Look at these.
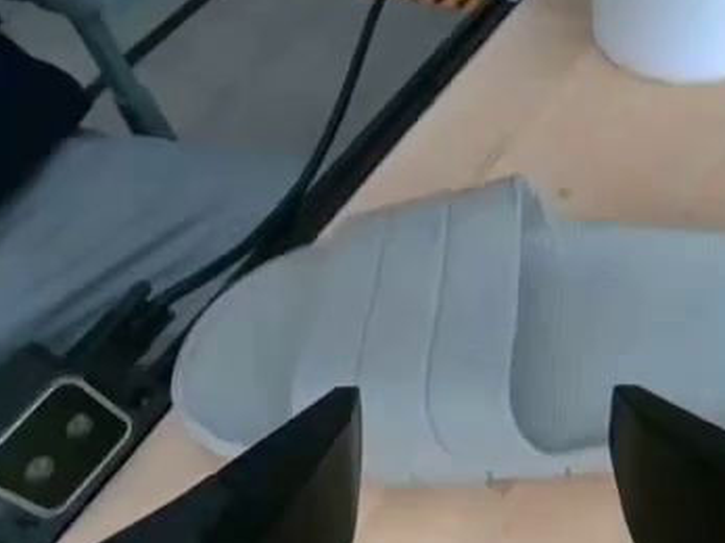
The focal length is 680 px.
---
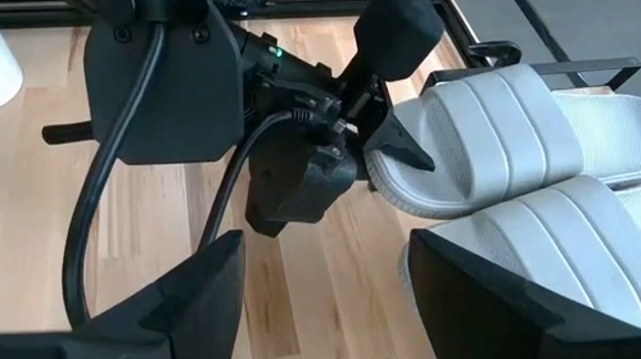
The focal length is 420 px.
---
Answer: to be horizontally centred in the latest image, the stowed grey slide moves left.
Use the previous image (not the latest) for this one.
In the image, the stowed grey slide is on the right.
